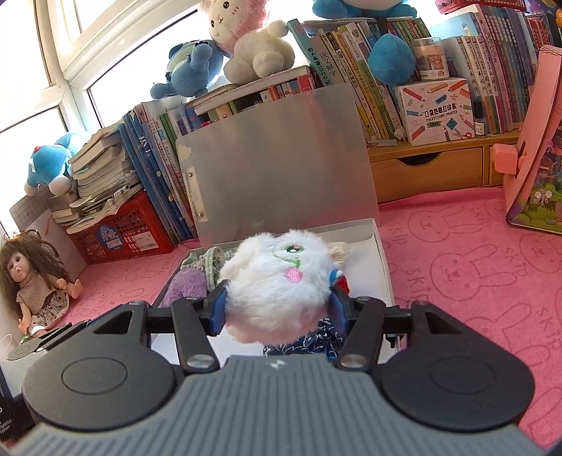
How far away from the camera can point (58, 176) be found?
46.1cm

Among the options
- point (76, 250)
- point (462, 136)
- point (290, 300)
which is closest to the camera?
point (290, 300)

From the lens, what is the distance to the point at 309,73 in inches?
13.61

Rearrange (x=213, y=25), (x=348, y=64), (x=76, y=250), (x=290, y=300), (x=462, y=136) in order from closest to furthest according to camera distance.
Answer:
1. (x=290, y=300)
2. (x=462, y=136)
3. (x=348, y=64)
4. (x=213, y=25)
5. (x=76, y=250)

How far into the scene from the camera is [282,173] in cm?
40.0

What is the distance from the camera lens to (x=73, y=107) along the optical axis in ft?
2.029

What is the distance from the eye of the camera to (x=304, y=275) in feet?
0.415

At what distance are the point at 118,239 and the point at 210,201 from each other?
0.976ft

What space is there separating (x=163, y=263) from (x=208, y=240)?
11.7cm

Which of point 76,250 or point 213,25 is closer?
point 213,25

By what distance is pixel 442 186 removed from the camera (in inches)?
14.13

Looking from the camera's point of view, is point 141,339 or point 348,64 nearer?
point 141,339

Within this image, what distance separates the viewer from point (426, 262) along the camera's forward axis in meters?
0.277

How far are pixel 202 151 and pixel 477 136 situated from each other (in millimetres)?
462

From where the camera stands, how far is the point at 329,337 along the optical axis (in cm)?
21.1

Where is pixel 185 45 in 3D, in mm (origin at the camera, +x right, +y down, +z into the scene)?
(-194, -375, 432)

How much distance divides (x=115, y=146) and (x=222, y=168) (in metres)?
0.237

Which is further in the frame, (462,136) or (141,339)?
(462,136)

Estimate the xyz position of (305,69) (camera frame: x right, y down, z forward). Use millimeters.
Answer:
(42, -229, 339)

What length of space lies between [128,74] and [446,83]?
777mm

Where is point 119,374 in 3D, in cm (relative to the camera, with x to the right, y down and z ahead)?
(-3.7, 3.5, 4.5)

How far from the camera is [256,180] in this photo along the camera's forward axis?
1.362 feet

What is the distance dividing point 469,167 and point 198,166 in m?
0.457
